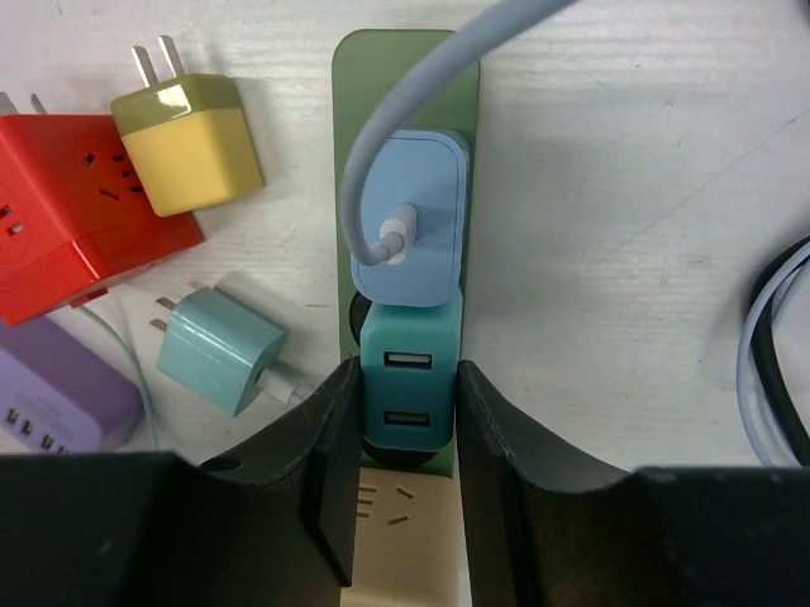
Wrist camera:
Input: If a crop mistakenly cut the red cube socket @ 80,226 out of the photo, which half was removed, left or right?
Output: left
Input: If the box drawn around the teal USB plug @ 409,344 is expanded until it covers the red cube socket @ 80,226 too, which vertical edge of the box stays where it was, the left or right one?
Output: right
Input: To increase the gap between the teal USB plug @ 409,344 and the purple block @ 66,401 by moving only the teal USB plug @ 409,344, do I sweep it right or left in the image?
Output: right
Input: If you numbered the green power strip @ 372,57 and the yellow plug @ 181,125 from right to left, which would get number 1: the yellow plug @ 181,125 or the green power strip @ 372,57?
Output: the green power strip
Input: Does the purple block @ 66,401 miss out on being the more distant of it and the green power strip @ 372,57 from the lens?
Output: no
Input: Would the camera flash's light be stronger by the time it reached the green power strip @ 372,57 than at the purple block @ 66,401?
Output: yes
